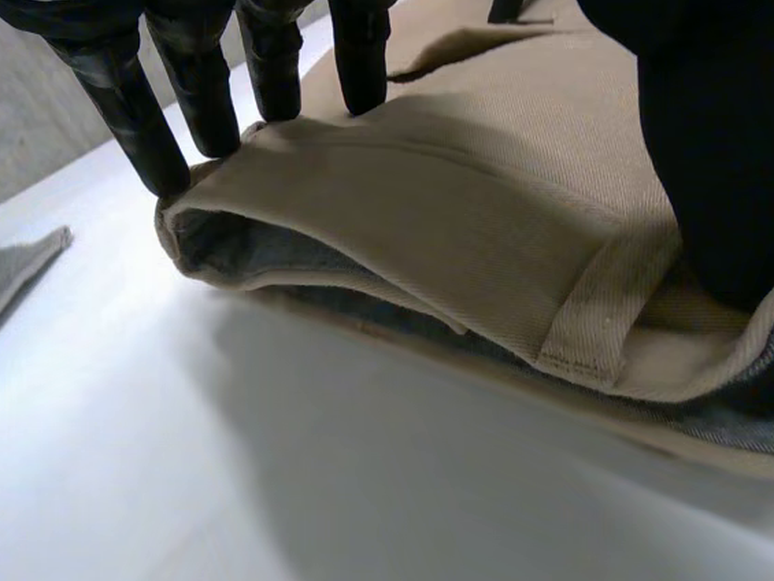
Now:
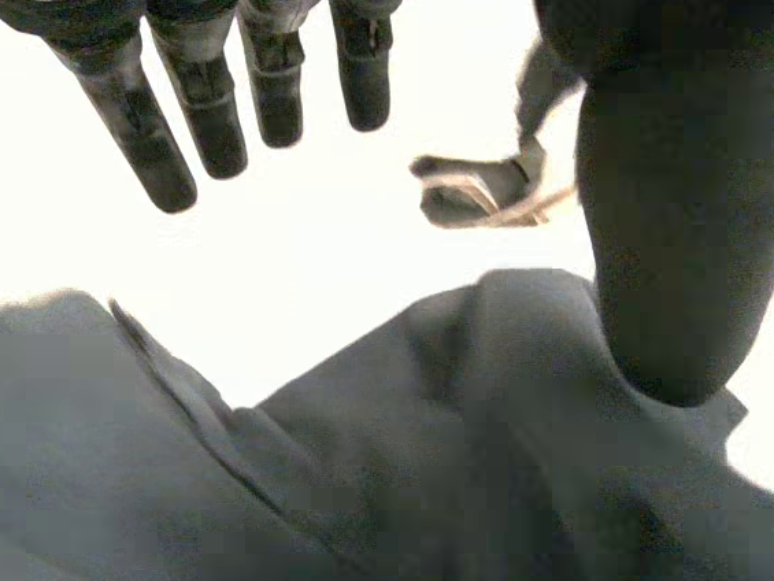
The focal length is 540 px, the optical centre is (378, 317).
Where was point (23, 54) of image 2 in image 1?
out of view
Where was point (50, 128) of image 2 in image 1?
out of view
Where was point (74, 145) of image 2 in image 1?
out of view
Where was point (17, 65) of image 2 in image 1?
out of view
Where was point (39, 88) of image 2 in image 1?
out of view
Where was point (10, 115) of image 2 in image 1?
out of view
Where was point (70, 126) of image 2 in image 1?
out of view
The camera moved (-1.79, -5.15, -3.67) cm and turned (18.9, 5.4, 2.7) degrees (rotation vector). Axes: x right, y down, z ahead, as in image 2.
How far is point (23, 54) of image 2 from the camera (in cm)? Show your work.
In image 1: out of view, so can't triangulate
Depth by eye ≈ 54.7 cm
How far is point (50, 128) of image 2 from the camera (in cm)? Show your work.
In image 1: out of view, so can't triangulate
Depth by eye ≈ 56.5 cm
